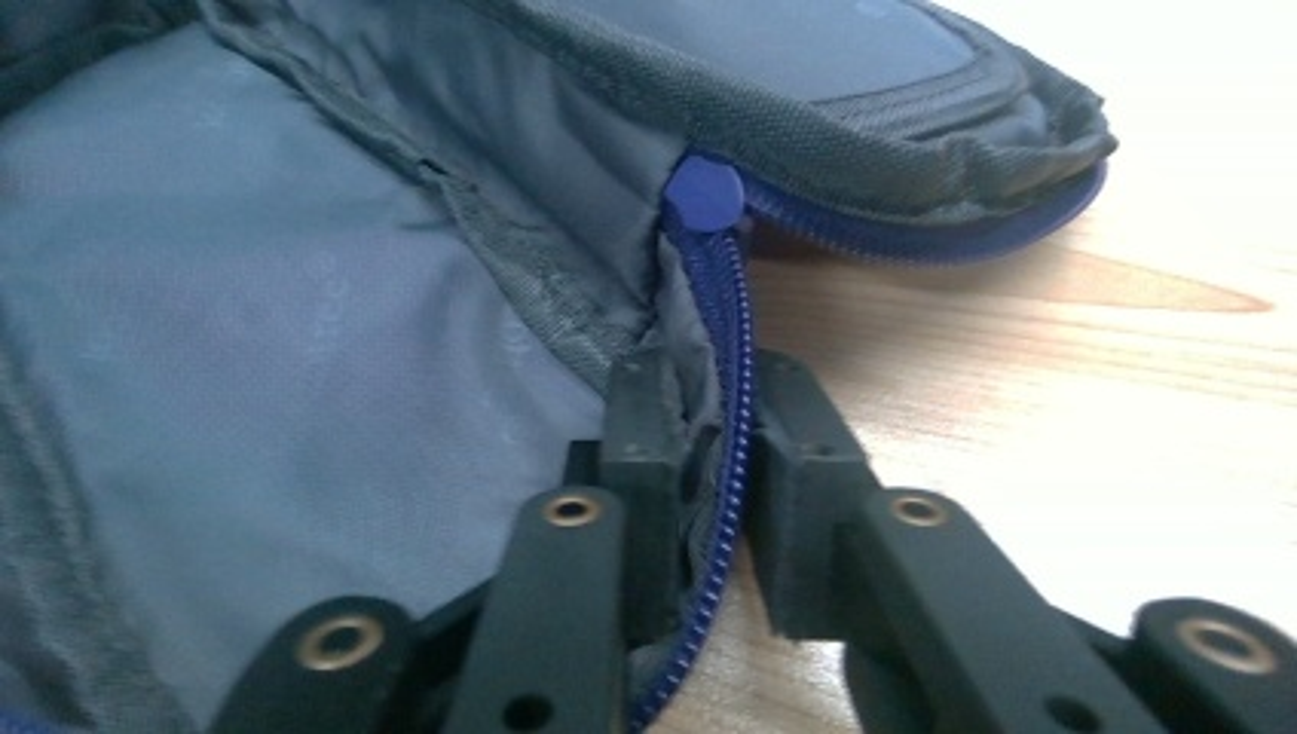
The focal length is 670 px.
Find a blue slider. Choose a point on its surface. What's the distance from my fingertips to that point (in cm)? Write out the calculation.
Where the fingertips would meet: pixel (700, 405), depth ≈ 11.2 cm
Blue slider: pixel (705, 197), depth ≈ 8.7 cm
Forward = object depth - fingertip depth = 8.7 - 11.2 = -2.5 cm
Right of the fingertips ≈ -0.1 cm
Down from the fingertips ≈ -2.9 cm
Straight-line distance = √(forward² + right² + down²) = √((-2.5)² + (-0.1)² + (-2.9)²) = 3.8 cm
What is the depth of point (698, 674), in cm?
10.4
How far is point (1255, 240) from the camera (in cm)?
13.2
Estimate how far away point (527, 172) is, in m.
0.114
